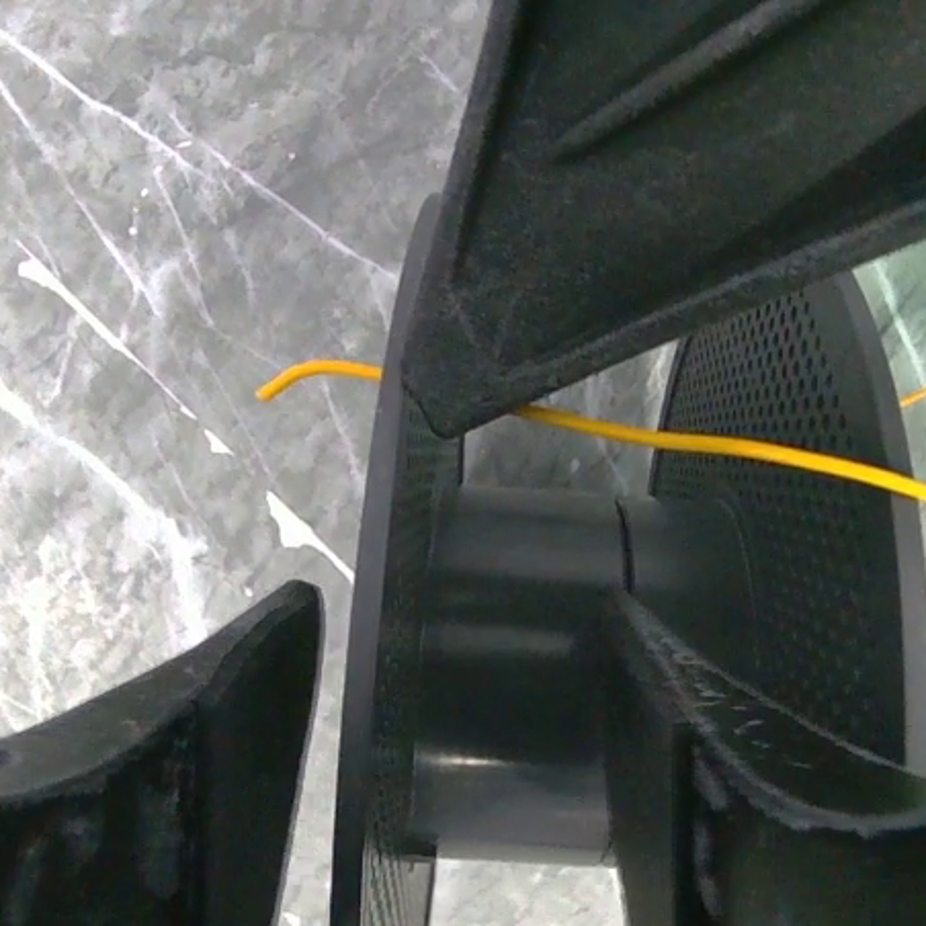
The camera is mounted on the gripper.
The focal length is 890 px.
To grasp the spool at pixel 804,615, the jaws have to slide right.
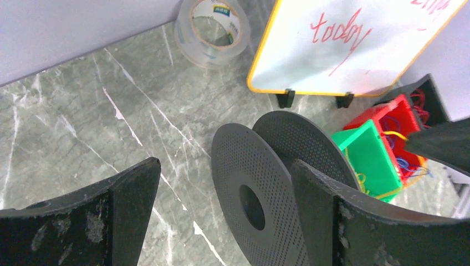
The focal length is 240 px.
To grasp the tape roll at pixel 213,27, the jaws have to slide left.
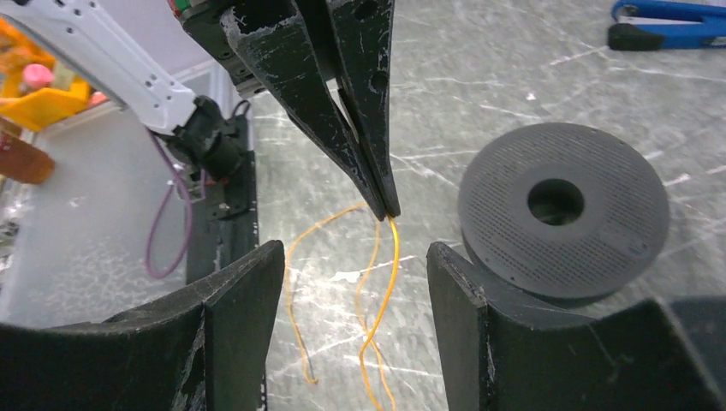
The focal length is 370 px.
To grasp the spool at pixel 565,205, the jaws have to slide right.
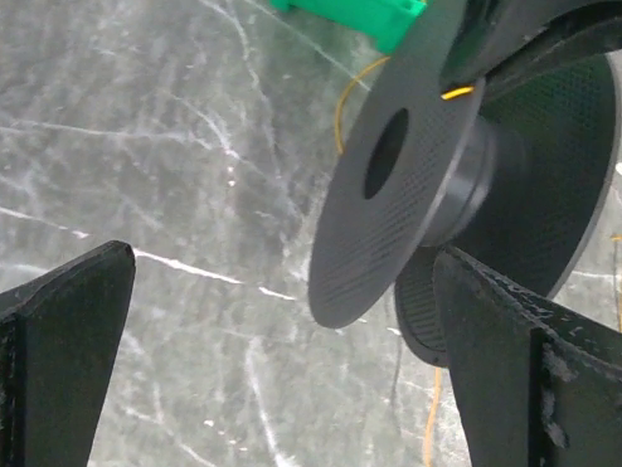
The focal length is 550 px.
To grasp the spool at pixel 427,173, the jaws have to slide right.
